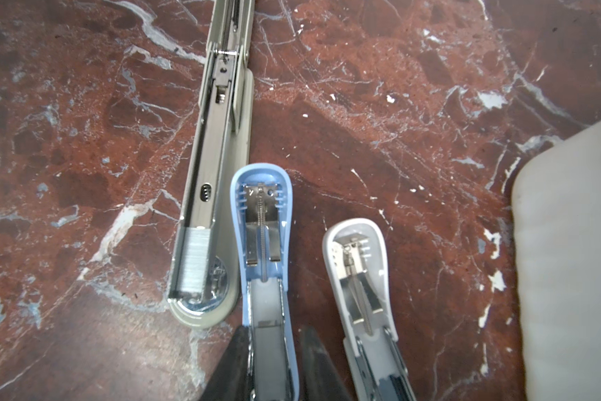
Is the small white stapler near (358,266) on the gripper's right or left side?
right
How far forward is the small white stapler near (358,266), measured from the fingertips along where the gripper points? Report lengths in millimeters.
26 millimeters
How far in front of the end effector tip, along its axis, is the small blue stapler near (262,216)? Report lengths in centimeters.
3.9 centimeters
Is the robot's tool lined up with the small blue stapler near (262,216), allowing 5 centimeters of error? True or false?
true
